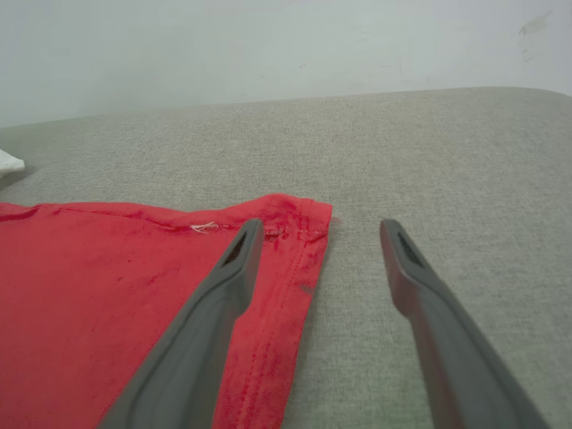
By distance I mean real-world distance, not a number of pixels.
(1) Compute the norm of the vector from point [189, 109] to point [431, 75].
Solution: Close to 39.7 cm.
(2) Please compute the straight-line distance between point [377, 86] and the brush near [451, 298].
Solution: I can't see the brush here.
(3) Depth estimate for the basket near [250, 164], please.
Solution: I can't see the basket here.
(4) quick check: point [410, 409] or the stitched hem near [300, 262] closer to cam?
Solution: Point [410, 409] is nearer.
